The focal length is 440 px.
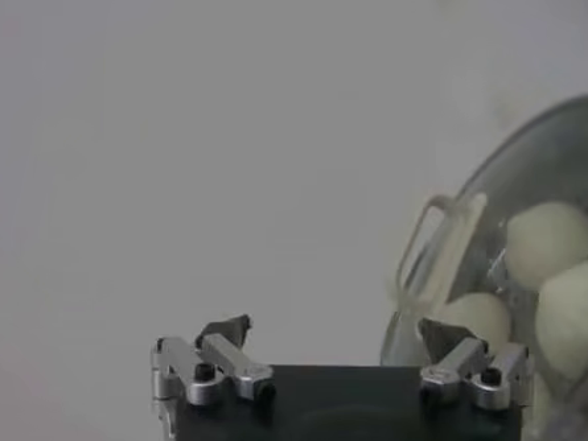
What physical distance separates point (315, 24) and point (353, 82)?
109mm

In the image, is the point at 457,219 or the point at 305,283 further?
the point at 305,283

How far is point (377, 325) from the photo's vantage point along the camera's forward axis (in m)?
0.60

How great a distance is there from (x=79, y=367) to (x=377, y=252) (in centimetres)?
42.3

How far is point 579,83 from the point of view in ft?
2.16

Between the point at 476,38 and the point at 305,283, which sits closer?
the point at 305,283

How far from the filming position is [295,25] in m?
0.66

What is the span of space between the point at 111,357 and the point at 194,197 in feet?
0.78

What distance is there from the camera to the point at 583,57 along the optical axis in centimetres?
66.4

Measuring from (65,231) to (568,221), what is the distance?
0.59 meters

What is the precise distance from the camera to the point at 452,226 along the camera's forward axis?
1.384 ft

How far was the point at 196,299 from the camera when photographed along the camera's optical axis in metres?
0.60

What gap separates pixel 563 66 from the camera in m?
0.66

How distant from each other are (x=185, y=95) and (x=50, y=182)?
218mm

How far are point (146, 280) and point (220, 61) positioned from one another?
1.086ft

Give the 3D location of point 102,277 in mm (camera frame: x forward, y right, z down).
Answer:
(595, -255, 77)

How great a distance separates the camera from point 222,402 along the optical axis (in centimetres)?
14.9

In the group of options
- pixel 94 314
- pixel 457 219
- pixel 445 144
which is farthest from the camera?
pixel 445 144

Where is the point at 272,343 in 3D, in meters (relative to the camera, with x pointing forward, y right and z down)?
(0.595, -0.028, 0.168)

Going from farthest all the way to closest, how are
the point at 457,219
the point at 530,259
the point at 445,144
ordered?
the point at 445,144 → the point at 457,219 → the point at 530,259

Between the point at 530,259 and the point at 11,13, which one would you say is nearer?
the point at 530,259

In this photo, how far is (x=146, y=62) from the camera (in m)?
0.64

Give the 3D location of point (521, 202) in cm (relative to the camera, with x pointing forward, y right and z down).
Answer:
(38.2, 20.7, -1.6)
